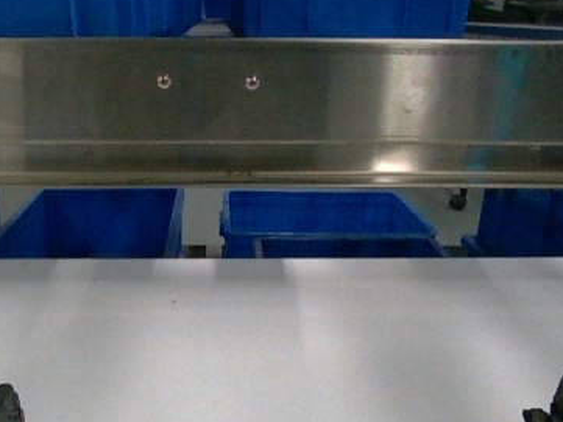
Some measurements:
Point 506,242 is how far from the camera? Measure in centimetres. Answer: approximately 104.6 centimetres
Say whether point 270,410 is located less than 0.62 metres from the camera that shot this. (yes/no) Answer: yes
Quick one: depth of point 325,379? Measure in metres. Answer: approximately 0.396 metres
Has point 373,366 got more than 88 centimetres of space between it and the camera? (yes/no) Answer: no
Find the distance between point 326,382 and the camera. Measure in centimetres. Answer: approximately 39.3 centimetres
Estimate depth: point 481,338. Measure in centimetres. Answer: approximately 44.5 centimetres
